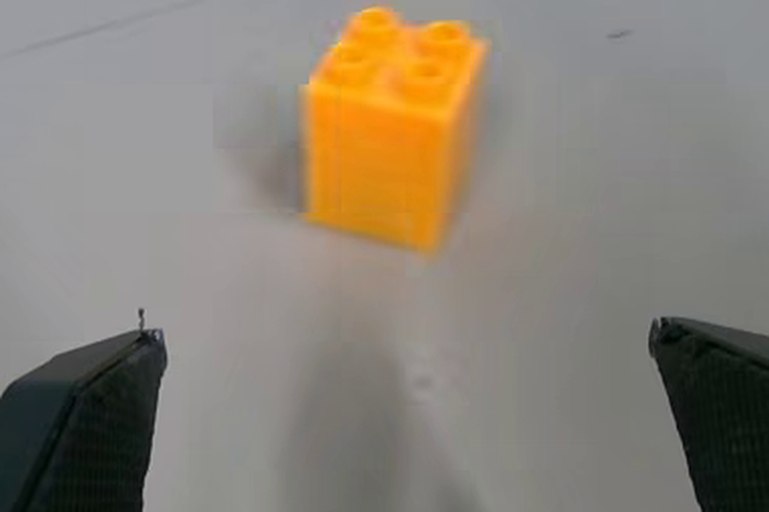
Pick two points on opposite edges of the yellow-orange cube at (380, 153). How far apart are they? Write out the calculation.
Physical size: about 5.0 cm
Edge pixels: (366, 236), (405, 20)
Size in the image = sqrt((405 - 366)^2 + (236 - 20)^2) = 219 px
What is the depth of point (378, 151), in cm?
17.0
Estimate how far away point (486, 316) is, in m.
0.18
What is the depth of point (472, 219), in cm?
19.5
